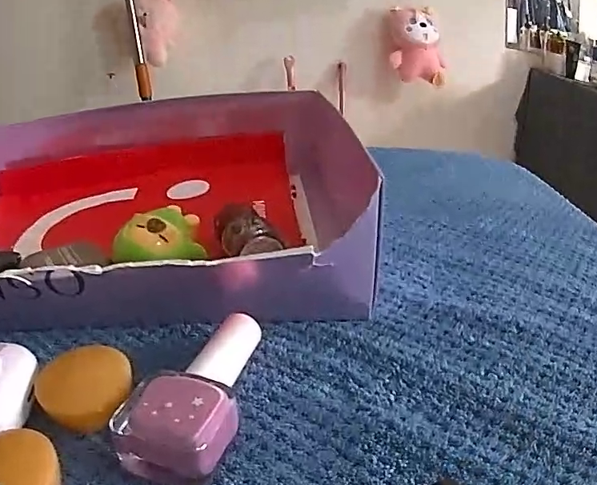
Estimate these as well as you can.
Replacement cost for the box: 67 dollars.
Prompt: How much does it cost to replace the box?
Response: 67 dollars

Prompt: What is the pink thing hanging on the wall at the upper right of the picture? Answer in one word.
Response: Toy

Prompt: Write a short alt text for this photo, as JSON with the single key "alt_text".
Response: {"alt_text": "An open purple box holding small items on a blue textured cloth, with more small objects in front of it"}

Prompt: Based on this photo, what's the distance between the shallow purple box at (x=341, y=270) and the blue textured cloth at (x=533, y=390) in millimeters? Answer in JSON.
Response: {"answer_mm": 97}

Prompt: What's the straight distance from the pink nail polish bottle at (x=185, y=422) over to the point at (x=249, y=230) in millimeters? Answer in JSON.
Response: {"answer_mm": 121}

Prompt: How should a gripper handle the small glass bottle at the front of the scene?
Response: Grip it gently but firmly around its sides, so the glass neither slips nor cracks.

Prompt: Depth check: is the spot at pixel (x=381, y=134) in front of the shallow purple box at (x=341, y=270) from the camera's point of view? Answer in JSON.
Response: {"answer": false}

